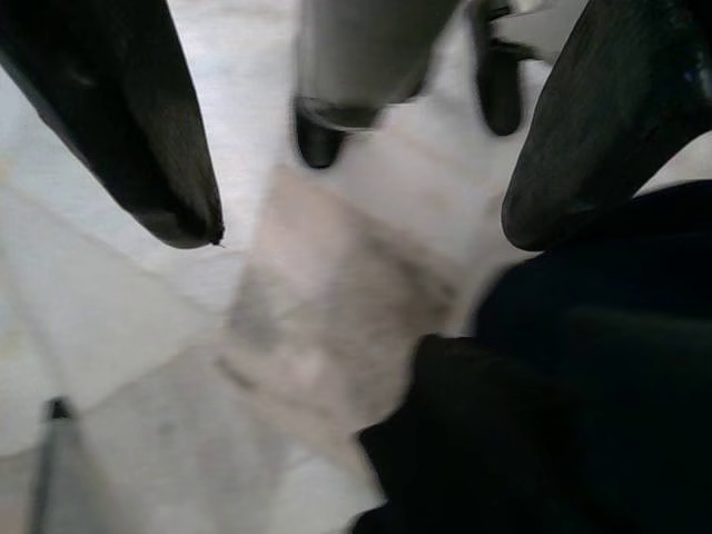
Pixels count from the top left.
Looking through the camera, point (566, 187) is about 3.0 in away.
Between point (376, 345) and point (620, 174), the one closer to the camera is point (620, 174).
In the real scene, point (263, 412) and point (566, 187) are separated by 22.5 in, point to point.
